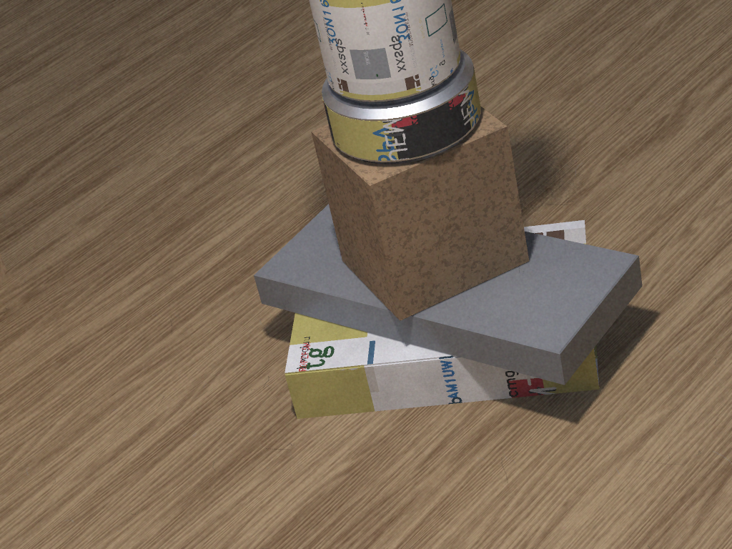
Query: For this image, determine the depth of the box located at (427, 217).
Result: 89.5 centimetres
Query: If I'm looking through this camera, how far away is pixel (439, 397)?
Result: 94.2 centimetres
Query: Looking at this photo, what's the depth of pixel (104, 142)?
Result: 128.2 centimetres
Query: the camera and pixel (304, 364) less than 50 centimetres apart?
Result: No
Query: What is the depth value of pixel (330, 176)?
Result: 92.8 centimetres
Query: How far is pixel (307, 289) from me, looking through this camera?
Result: 96.5 centimetres
Query: Work out how far pixel (307, 289) is from the box located at (427, 217).
Result: 10.7 centimetres
Query: How far apart are pixel (304, 364) and pixel (106, 424) in real space, point to point?
Result: 13.8 centimetres
